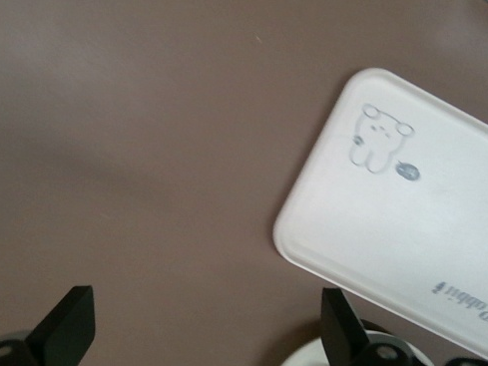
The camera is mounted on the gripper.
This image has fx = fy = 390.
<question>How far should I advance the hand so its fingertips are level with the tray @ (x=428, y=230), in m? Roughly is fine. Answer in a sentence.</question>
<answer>Along where the gripper points, the separation between its tips and the tray @ (x=428, y=230) is 0.24 m.</answer>
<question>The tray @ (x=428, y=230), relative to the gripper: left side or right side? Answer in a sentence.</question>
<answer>To reach the tray @ (x=428, y=230), the hand has to go right.</answer>
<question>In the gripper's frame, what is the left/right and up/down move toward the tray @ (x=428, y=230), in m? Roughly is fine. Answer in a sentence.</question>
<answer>In the gripper frame, pointing the fingers straight at the tray @ (x=428, y=230) calls for a shift of 0.22 m to the right and 0.03 m down.</answer>
